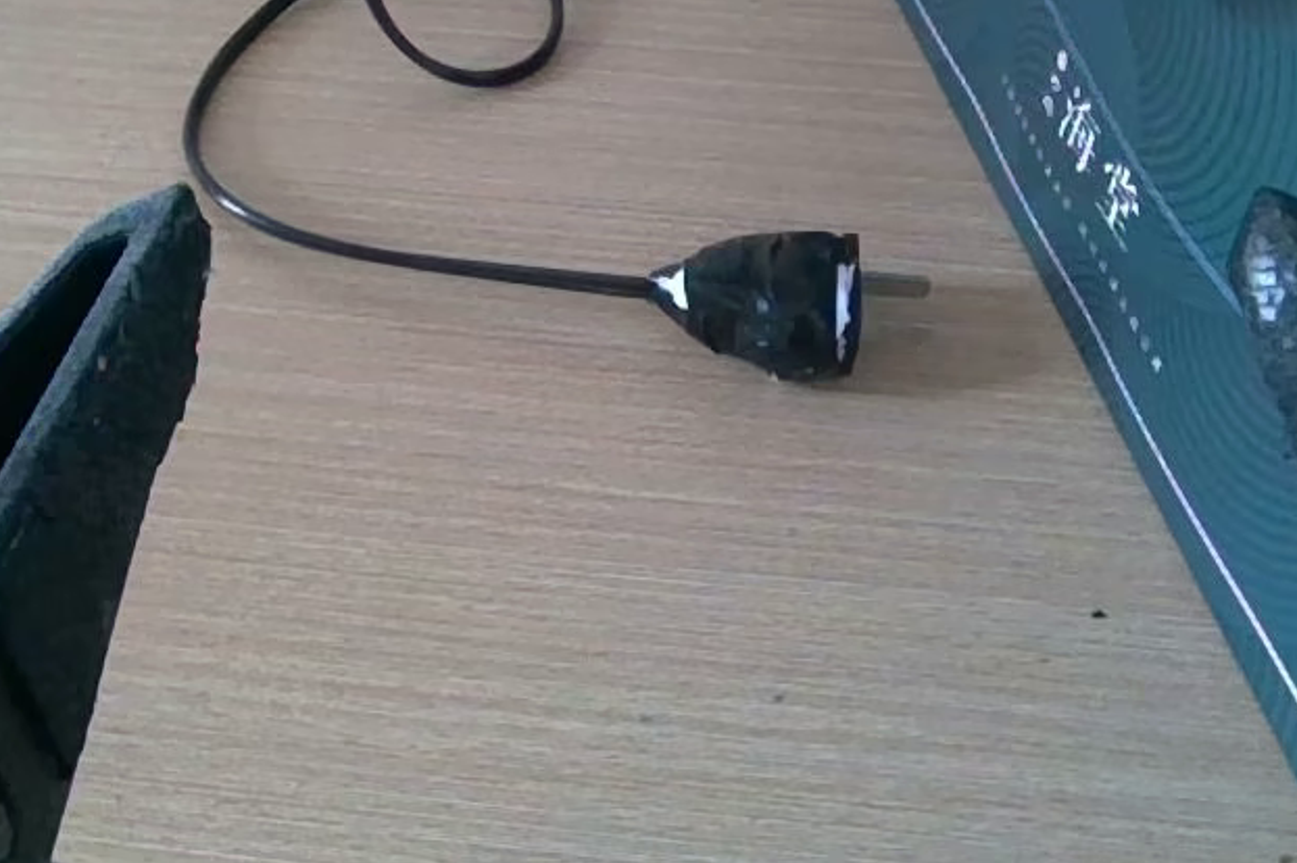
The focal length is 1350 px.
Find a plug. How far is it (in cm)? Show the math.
Location: (764, 290)
Opposite edges: (788, 232), (788, 380)
Apparent size = 380 - 232 = 148 px
True size: about 3.2 cm
Depth = focal length * true size / apparent size = 1350 * 3.2 / 148 = 29.2 cm
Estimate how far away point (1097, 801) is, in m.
0.227
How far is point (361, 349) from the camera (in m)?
0.297
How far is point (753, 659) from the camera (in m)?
0.245
